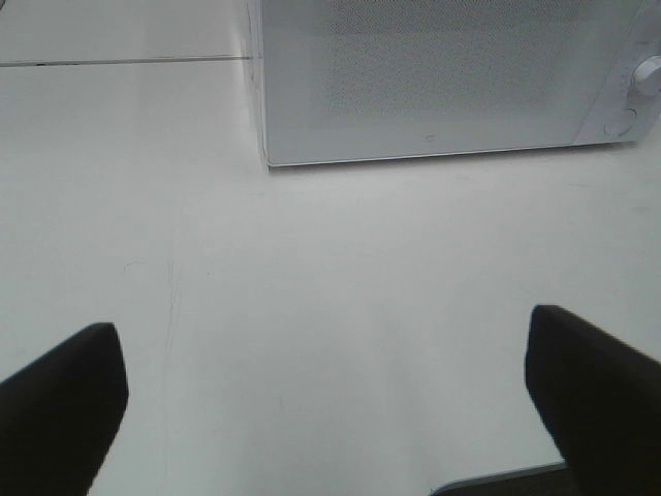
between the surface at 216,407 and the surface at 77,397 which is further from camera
Probably the surface at 216,407.
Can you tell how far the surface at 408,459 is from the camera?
The surface at 408,459 sits about 36.0 centimetres away.
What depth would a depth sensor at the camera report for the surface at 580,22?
It's 47.6 centimetres away.
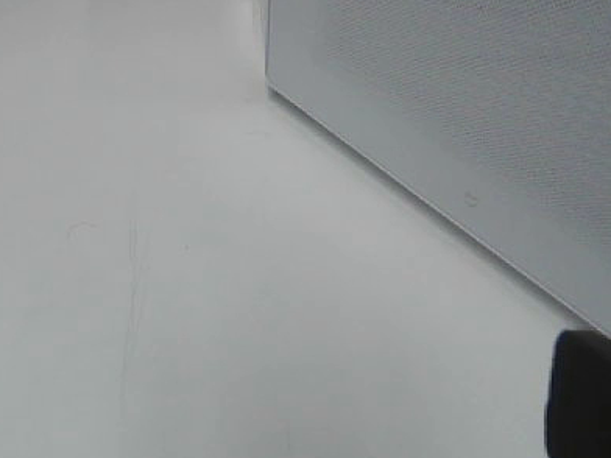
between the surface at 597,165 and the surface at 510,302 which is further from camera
Probably the surface at 510,302.
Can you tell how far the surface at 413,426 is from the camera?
The surface at 413,426 sits about 39.1 centimetres away.
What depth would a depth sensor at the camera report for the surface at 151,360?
It's 40.6 centimetres away.
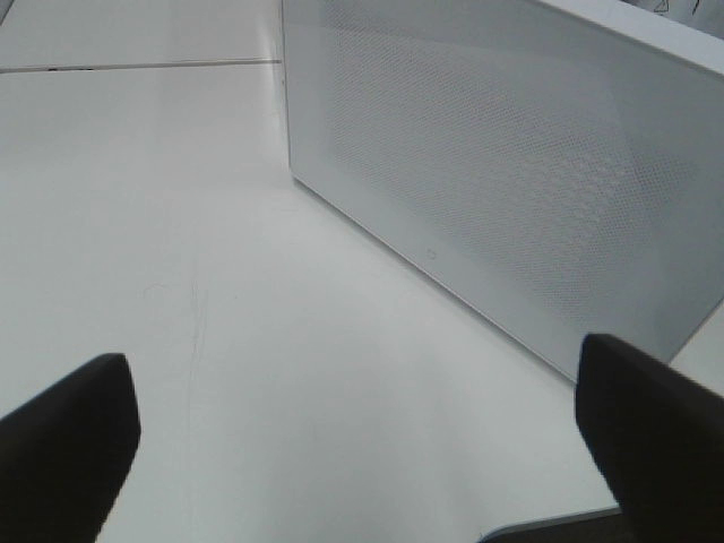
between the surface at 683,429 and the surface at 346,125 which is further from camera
Probably the surface at 346,125.
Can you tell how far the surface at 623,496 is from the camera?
The surface at 623,496 sits about 10.6 centimetres away.
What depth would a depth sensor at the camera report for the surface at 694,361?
It's 43.8 centimetres away.
